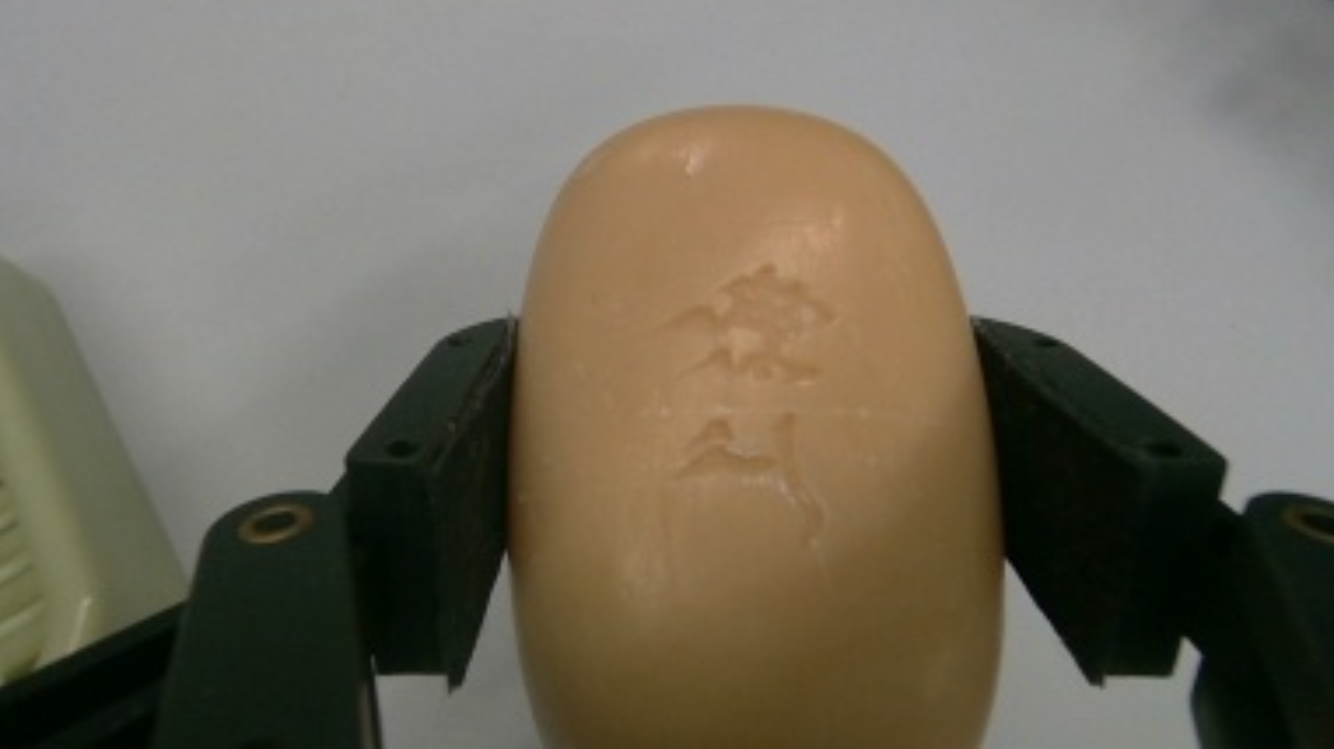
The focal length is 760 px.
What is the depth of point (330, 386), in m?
0.172
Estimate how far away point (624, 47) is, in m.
0.231
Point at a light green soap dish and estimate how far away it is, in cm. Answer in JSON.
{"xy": [50, 565], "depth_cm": 12.2}
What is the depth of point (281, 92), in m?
0.212
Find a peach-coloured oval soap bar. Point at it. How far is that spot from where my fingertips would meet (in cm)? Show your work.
Where the fingertips would meet: pixel (731, 372), depth: about 11.2 cm
Peach-coloured oval soap bar: pixel (758, 533), depth: about 7.2 cm
Forward = object depth - fingertip depth = 7.2 - 11.2 = -4.0 cm
Right of the fingertips: about -0.1 cm
Down from the fingertips: about 1.3 cm
Total distance = sqrt(forward^2 + right^2 + down^2) = sqrt((-4.0)^2 + (-0.1)^2 + 1.3^2) = 4.2 cm
